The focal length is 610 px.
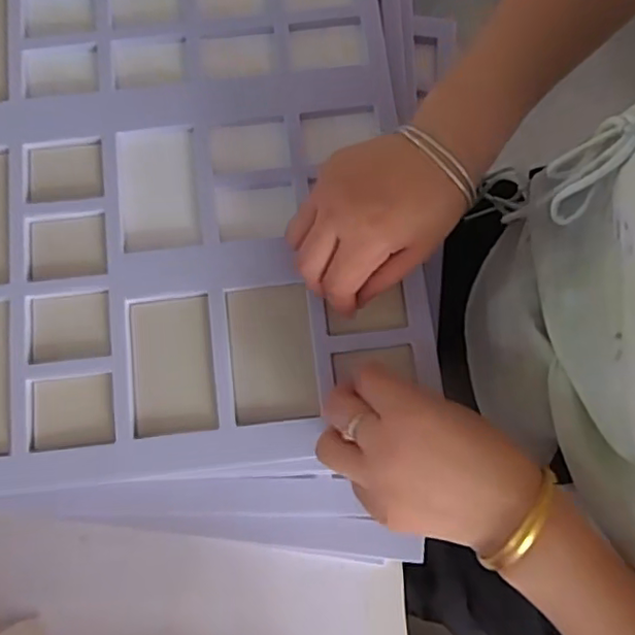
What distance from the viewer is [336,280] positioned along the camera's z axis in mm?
351

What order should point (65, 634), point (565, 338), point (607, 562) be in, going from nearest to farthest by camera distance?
point (607, 562)
point (565, 338)
point (65, 634)

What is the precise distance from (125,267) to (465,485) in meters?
0.255

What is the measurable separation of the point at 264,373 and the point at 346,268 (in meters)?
0.102

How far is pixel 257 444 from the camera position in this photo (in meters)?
0.387

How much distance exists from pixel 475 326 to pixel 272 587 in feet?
0.776

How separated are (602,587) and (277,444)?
7.56 inches

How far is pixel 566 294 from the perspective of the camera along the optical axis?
353 millimetres

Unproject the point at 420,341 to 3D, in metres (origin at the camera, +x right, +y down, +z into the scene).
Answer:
(0.068, 0.016, 0.406)

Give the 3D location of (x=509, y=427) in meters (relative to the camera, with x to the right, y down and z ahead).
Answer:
(0.125, 0.071, 0.400)

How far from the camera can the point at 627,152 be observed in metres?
0.268

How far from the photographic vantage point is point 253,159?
425 mm

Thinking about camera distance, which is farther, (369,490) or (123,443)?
(123,443)

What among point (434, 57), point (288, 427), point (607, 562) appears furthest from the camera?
point (434, 57)

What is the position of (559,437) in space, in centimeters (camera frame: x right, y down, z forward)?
(14.2, 7.0, 36.2)

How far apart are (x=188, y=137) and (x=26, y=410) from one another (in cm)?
21.5

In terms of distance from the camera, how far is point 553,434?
0.367 m

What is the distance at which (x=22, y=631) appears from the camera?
42.5 cm

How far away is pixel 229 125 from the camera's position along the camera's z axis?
1.420 feet

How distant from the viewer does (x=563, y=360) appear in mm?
355

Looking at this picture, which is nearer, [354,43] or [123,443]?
[123,443]

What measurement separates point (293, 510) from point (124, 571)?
0.132m

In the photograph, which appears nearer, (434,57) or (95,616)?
(95,616)
